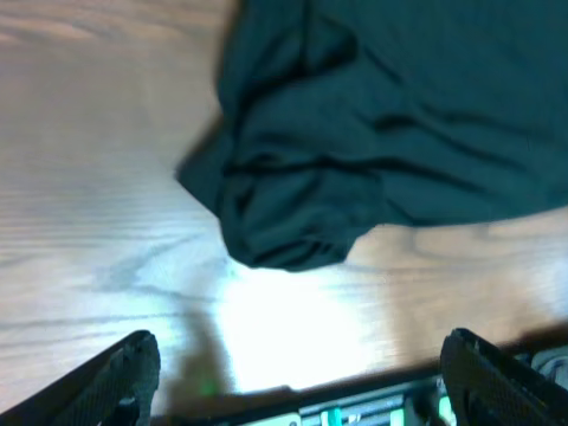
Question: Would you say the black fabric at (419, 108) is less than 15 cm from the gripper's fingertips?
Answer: No

